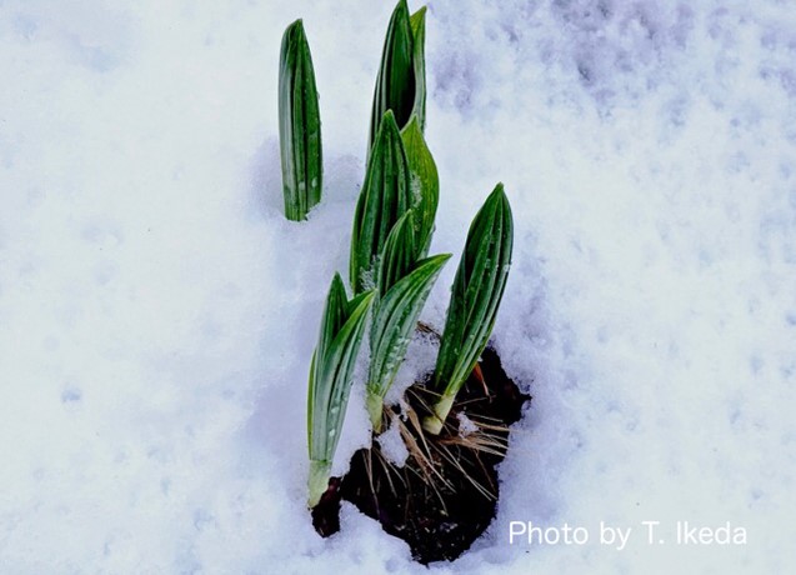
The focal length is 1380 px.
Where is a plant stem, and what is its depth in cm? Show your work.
Position in the image: (318, 480)
Edges: (311, 508), (323, 461)
Size in the image = √((323 - 311)² + (508 - 461)²) = 49 px
Physical size ≈ 2.7 cm
Depth = focal length · physical size / size in the image = 1380 · 2.7 / 49 = 76.0 cm
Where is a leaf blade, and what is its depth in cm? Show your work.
Position in the image: (299, 124)
Edges: (296, 21), (304, 219)
Size in the image = √((304 - 296)² + (219 - 21)²) = 198 px
Physical size ≈ 11.3 cm
Depth = focal length · physical size / size in the image = 1380 · 11.3 / 198 = 78.8 cm
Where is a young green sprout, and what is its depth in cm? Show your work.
Position in the image: (472, 301)
Edges: (435, 434), (502, 186)
Size in the image = √((502 - 435)² + (434 - 186)²) = 257 px
Physical size ≈ 14.0 cm
Depth = focal length · physical size / size in the image = 1380 · 14.0 / 257 = 75.2 cm
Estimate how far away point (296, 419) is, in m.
0.829
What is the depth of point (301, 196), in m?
0.851
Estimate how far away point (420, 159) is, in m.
0.746
